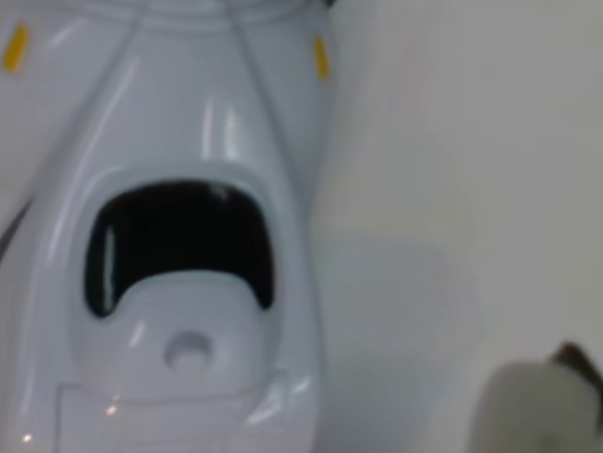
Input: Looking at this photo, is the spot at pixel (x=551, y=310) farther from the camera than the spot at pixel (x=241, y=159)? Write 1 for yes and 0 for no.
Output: 1
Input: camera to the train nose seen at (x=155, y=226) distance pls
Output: 17.0 cm.
